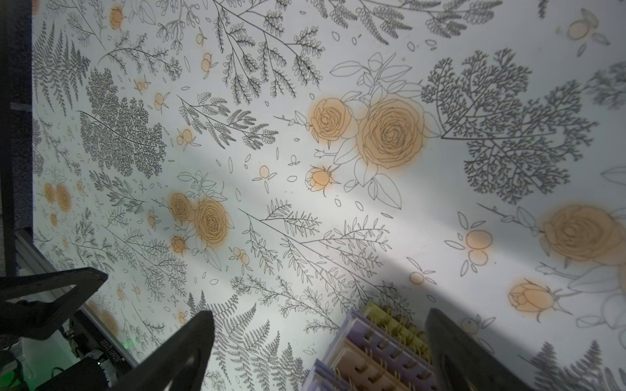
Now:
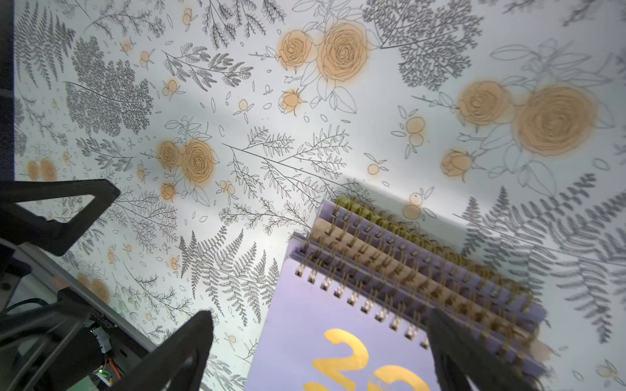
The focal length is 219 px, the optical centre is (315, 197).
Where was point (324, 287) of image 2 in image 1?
out of view
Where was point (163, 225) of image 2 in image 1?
[172, 277]
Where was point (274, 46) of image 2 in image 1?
[304, 112]
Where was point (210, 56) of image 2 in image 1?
[230, 110]
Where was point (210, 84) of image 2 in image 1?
[228, 142]
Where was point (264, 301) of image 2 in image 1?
[275, 382]
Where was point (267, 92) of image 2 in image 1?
[293, 163]
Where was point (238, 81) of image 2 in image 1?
[259, 144]
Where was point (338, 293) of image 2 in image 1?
out of view
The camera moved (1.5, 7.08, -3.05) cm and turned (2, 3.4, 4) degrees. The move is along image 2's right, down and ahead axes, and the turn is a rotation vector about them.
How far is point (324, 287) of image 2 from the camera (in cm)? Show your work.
In image 1: out of view, so can't triangulate
Depth by eye ≈ 13.1 cm
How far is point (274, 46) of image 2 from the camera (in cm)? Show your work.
In image 1: (304, 112)
Lens distortion: small, but non-square pixels can throw off triangulation
Depth by eye ≈ 18.8 cm
